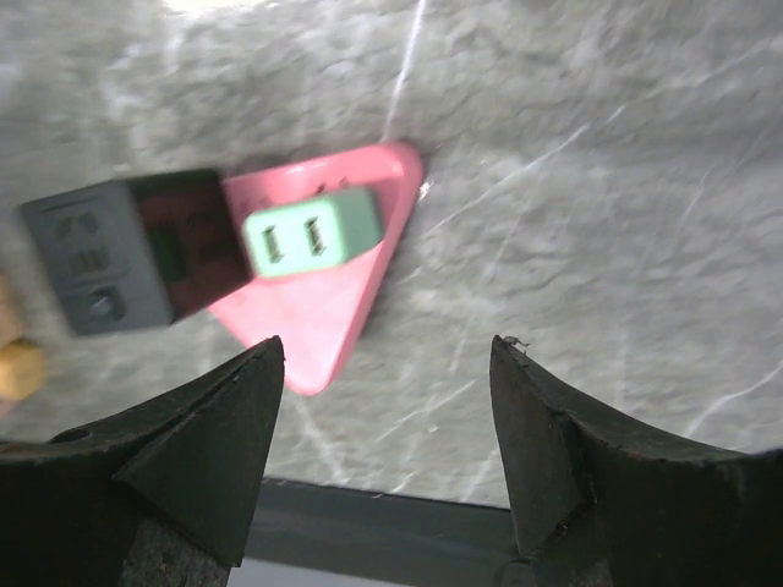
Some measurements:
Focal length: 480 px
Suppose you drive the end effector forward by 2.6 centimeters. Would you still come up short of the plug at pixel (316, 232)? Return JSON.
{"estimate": true}
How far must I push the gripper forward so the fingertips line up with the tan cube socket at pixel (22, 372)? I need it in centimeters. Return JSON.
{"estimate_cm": 10.1}
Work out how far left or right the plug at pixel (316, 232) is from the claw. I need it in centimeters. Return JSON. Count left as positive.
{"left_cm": 2.6}
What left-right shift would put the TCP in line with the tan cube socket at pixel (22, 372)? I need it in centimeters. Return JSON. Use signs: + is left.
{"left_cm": 28.5}
